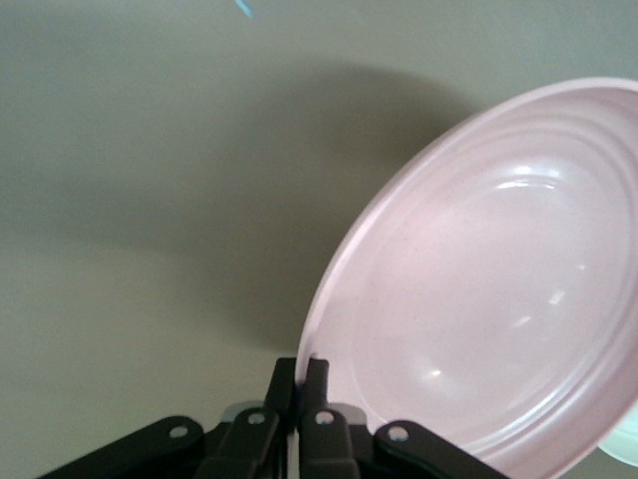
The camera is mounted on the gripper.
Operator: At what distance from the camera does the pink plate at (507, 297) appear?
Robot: 7.8 inches
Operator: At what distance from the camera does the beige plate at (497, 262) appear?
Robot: 7.5 inches
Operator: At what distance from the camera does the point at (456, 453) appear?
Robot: 4.1 inches
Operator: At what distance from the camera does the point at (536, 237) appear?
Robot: 7.5 inches
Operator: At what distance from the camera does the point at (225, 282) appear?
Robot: 12.0 inches
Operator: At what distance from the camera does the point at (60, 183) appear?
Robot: 10.9 inches
